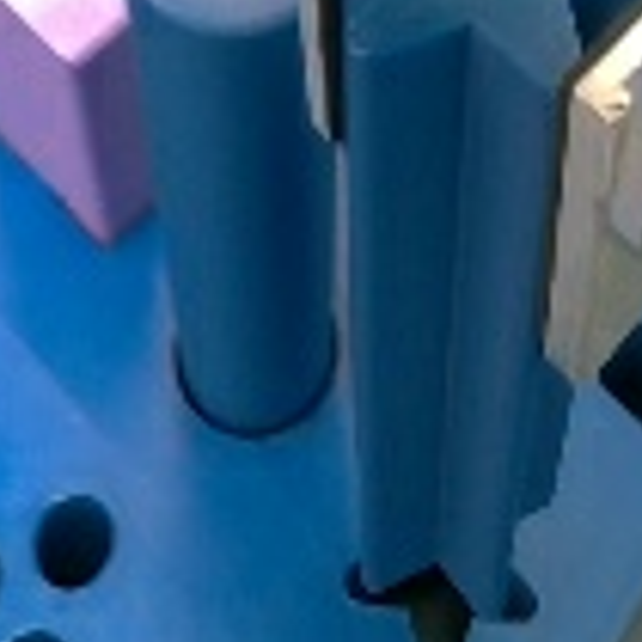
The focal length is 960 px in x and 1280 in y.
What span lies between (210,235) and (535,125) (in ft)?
0.327

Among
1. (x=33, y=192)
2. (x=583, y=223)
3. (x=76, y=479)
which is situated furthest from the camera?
(x=33, y=192)

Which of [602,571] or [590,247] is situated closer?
[590,247]

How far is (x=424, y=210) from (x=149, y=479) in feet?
0.428

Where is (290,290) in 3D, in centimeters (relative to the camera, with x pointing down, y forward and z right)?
(-0.5, 21.3, -0.6)

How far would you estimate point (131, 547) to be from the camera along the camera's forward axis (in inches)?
9.10

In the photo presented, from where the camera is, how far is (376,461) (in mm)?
154

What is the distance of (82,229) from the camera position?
10.71 inches

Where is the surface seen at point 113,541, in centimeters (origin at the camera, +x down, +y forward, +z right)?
(4.0, 23.6, -5.0)

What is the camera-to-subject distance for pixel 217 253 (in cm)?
20.3

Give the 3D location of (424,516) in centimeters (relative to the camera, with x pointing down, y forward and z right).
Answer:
(2.6, 16.5, 1.8)

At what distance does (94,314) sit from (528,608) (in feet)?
0.414

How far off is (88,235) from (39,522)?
65 mm

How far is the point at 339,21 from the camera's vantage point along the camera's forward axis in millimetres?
144

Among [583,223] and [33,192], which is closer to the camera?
[583,223]

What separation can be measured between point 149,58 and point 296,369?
76 mm

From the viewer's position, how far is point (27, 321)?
0.259 m

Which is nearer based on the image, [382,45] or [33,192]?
[382,45]

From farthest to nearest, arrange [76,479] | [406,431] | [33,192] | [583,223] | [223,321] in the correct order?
[33,192]
[76,479]
[223,321]
[406,431]
[583,223]

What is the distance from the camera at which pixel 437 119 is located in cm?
12.0

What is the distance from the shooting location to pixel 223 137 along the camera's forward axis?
17.9cm

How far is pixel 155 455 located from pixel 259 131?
0.282ft

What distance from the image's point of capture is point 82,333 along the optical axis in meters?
0.257
